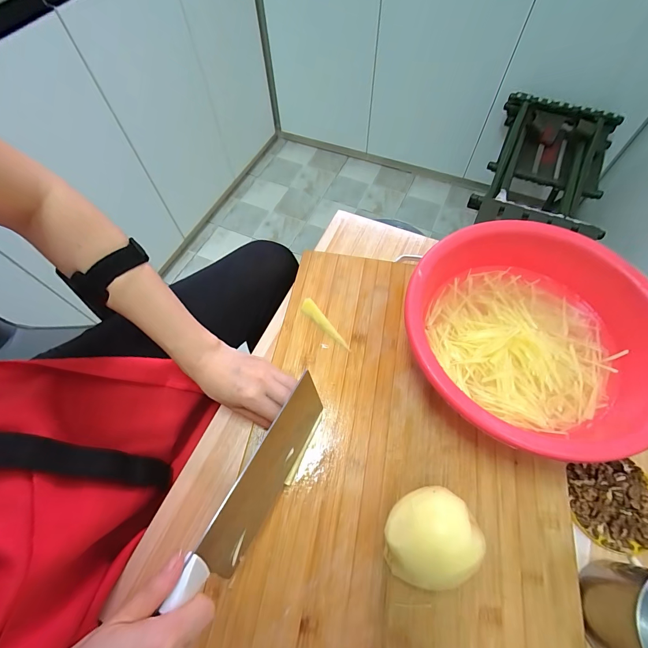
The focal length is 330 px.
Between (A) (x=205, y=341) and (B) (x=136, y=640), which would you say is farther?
(A) (x=205, y=341)

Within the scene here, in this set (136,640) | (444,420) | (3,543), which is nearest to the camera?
(136,640)

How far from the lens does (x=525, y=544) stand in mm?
333

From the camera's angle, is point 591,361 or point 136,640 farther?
point 591,361

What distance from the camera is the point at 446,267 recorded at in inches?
16.38

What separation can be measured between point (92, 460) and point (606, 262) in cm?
59.3

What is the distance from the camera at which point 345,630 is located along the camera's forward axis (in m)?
0.304

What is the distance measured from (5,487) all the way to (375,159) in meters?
1.583

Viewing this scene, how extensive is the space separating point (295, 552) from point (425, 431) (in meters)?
0.184

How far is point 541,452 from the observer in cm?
28.9

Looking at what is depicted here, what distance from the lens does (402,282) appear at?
47.1cm

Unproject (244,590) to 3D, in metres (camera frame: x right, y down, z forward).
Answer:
(-0.076, 0.254, 0.319)

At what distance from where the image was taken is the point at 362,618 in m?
0.308

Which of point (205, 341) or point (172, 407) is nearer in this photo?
point (205, 341)

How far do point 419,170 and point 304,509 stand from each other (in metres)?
1.477

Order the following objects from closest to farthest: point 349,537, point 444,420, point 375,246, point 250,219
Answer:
point 349,537
point 444,420
point 375,246
point 250,219

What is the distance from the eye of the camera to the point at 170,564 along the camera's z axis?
23.4 cm

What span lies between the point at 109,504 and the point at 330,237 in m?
0.446

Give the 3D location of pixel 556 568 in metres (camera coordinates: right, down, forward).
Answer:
(0.225, 0.236, 0.324)

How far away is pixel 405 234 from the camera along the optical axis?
53.9cm

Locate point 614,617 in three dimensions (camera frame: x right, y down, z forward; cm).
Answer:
(24.8, 25.0, 28.6)

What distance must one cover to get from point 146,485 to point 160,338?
0.584 ft

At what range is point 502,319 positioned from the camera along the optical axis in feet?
1.342
